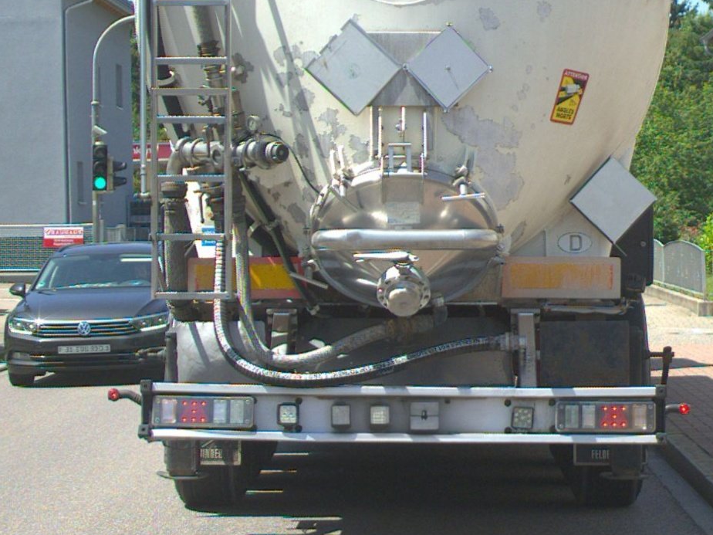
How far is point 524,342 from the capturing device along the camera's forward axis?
12.1 meters

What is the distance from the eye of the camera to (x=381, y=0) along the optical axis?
11554mm

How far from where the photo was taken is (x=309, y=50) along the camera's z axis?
11.6 m

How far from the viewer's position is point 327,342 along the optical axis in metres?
12.2

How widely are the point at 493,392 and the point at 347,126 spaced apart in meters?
1.41

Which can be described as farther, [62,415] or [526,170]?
[62,415]

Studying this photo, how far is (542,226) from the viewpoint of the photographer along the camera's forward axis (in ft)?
39.3

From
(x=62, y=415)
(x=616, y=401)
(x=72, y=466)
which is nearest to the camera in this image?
(x=616, y=401)

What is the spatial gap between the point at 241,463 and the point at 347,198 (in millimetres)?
2544

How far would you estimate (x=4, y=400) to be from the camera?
25.8 meters

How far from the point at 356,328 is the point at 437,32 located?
3.22 meters

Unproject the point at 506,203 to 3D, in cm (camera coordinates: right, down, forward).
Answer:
(65, -28, 1147)

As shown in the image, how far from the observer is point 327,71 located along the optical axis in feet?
37.6

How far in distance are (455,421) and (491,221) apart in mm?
884

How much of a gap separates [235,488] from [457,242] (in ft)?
10.2

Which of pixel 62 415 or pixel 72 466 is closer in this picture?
pixel 72 466

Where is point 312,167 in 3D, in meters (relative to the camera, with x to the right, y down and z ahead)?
(-0.19, -0.44, 11.76)

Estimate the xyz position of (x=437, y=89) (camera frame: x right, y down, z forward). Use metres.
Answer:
(0.35, -0.77, 11.48)

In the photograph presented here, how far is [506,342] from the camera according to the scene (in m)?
12.2

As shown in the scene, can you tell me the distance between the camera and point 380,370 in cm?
1216

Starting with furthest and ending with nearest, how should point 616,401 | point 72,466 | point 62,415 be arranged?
1. point 62,415
2. point 72,466
3. point 616,401

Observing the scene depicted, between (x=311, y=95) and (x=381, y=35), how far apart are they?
409mm
